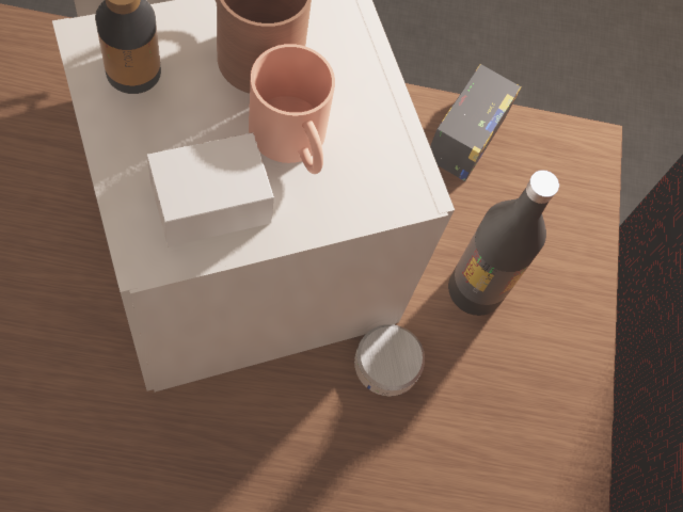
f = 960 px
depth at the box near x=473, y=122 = 1.3 meters
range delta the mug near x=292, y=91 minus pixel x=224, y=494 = -0.2 meters
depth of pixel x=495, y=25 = 2.6 meters
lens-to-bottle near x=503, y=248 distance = 1.1 meters
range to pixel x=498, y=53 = 2.5 meters
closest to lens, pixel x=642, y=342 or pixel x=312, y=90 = pixel x=312, y=90
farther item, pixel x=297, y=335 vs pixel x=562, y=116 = pixel x=562, y=116
